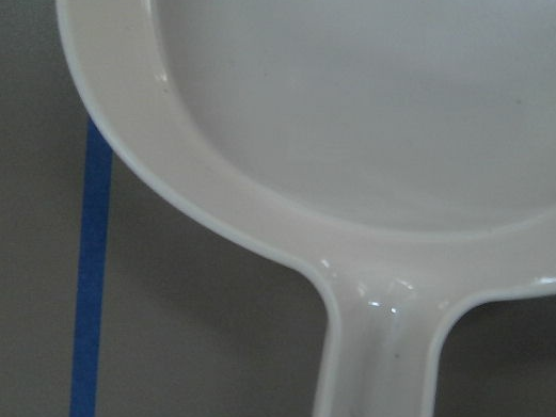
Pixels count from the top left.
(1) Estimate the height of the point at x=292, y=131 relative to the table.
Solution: About 0.0 centimeters
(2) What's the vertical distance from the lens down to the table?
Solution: About 19.4 centimeters
